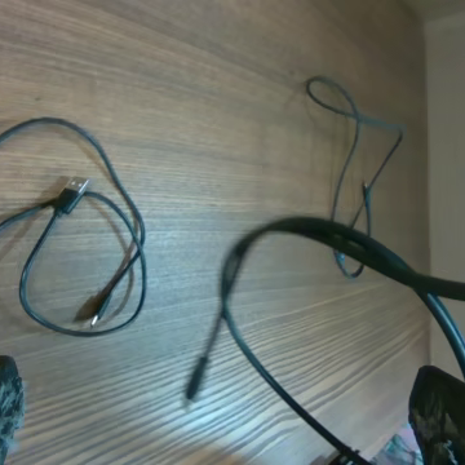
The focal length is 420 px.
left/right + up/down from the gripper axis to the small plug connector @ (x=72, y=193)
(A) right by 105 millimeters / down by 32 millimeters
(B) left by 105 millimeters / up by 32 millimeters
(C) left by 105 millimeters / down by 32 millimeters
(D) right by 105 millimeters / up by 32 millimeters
(C) left by 105 millimeters / down by 32 millimeters
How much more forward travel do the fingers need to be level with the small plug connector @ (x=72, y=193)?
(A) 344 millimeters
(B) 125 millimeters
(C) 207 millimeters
(C) 207 millimeters
